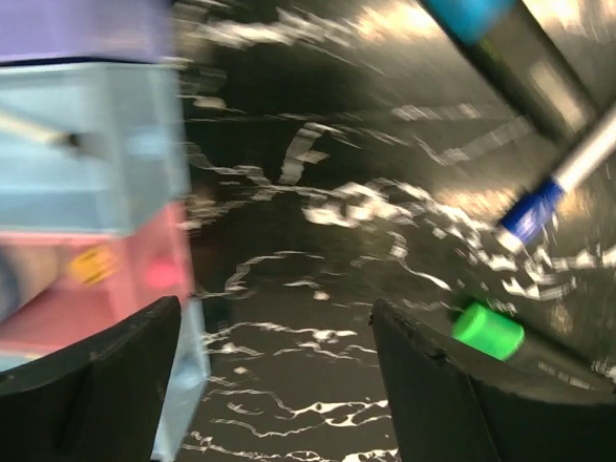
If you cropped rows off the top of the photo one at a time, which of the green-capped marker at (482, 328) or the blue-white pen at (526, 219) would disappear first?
the blue-white pen
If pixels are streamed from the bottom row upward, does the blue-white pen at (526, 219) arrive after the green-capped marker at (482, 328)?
yes
